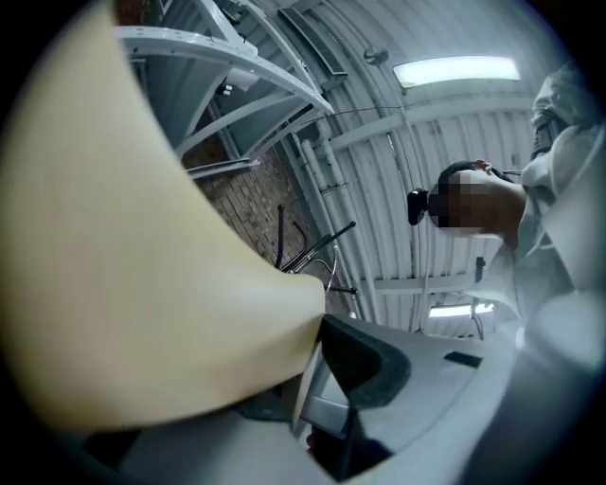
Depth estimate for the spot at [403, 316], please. 213.7 centimeters
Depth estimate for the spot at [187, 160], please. 58.8 centimeters
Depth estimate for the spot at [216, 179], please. 73.5 centimeters
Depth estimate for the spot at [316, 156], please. 134.5 centimeters
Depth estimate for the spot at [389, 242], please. 166.4 centimeters
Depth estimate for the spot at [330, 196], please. 133.5 centimeters
